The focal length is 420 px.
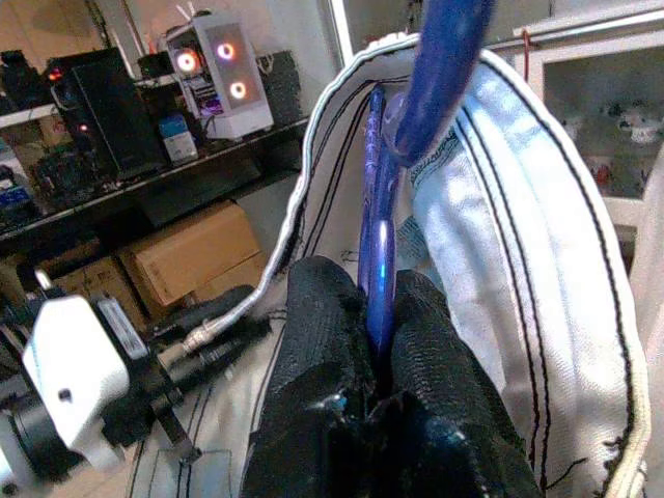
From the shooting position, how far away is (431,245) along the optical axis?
14.4 centimetres

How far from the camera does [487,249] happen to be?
12.4 centimetres

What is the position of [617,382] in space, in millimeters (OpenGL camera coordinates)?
(64, -30, -93)

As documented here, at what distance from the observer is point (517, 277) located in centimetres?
11.6

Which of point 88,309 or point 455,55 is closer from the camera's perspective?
point 455,55

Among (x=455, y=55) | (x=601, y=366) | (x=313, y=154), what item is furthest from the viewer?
(x=313, y=154)

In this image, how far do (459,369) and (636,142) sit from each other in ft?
3.388

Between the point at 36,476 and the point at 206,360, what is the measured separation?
0.082 metres

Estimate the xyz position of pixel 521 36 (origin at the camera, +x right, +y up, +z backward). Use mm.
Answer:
(248, 273, -545)

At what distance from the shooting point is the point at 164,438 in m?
0.214

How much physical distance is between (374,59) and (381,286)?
0.252 feet

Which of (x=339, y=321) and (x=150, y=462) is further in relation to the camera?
(x=150, y=462)

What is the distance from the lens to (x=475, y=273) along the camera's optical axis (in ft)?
0.427

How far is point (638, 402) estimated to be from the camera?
0.091 meters

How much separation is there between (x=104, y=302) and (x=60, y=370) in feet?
0.103

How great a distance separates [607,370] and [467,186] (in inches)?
2.37

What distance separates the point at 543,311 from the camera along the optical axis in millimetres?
109

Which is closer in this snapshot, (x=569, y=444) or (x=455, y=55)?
(x=455, y=55)

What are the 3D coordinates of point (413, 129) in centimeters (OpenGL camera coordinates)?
(1.2, 1.6, -5.9)

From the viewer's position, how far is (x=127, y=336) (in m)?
0.184

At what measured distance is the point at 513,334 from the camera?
0.119 m

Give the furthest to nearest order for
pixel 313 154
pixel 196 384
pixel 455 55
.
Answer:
pixel 196 384
pixel 313 154
pixel 455 55

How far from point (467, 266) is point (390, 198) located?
70mm
